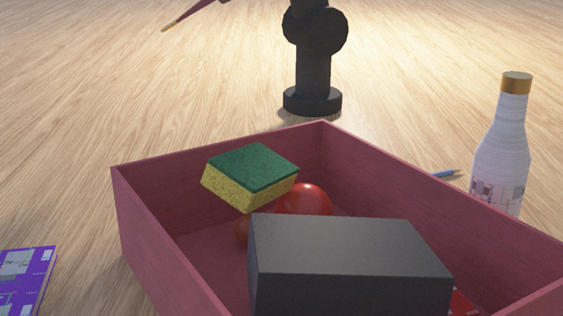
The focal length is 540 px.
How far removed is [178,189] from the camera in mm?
676

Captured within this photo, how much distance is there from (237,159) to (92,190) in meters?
0.319

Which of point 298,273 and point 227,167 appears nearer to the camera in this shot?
point 298,273

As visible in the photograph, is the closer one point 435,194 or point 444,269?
point 444,269

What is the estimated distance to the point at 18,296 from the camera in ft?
1.889

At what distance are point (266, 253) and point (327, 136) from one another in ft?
1.079

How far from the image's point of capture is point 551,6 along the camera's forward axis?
7.785ft

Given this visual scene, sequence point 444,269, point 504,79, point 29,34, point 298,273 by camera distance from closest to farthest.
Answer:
point 298,273, point 444,269, point 504,79, point 29,34

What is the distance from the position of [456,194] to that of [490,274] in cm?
8.7

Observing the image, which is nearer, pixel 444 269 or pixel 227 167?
pixel 444 269

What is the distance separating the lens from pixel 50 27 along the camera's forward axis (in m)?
1.932

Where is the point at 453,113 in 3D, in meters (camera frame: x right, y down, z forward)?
(0.359, -0.092, 1.134)

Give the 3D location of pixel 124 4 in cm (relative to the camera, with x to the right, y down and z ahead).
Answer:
(-69.3, -67.9, 239.7)

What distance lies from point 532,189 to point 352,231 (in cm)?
44.4

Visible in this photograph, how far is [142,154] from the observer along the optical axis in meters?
0.942

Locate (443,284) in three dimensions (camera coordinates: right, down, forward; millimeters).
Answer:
(133, 104, 447)

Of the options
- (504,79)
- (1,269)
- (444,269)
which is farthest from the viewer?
(1,269)

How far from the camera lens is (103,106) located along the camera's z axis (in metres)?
1.166

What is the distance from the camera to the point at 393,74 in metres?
1.396

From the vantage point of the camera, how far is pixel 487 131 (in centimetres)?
60.2

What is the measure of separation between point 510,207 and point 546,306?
19.1 cm

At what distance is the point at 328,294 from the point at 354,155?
0.304 m

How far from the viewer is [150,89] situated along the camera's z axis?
127.5 centimetres
